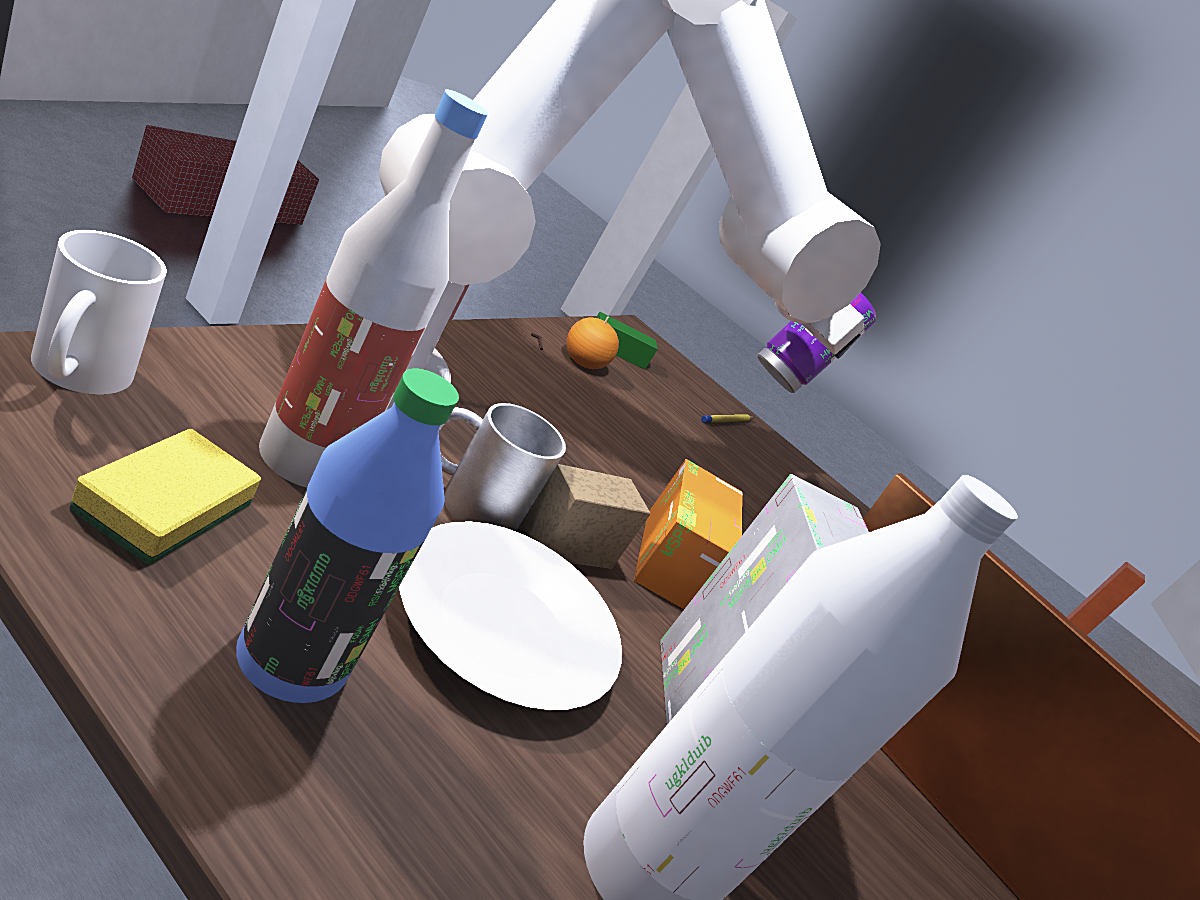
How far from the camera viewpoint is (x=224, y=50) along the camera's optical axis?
3.76m

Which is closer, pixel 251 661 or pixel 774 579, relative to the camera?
pixel 251 661

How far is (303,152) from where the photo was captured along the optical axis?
13.082ft

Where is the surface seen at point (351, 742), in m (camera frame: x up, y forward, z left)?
(-0.169, 0.492, 0.143)

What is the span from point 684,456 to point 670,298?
4.26 m

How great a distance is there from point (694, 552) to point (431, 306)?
0.32 metres

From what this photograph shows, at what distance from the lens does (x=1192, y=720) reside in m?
4.00

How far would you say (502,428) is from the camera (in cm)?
73.4

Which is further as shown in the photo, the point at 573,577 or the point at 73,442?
the point at 573,577

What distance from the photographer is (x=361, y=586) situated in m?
0.45

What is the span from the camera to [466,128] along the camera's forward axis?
0.54m

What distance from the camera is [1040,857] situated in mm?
666

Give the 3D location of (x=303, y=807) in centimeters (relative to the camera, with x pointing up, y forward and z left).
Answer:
(-18.7, 44.7, 15.5)

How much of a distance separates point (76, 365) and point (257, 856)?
1.199ft

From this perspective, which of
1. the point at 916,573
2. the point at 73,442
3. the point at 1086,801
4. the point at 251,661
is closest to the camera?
the point at 916,573

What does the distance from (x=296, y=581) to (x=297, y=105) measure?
209.7 centimetres

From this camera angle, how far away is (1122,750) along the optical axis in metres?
0.60
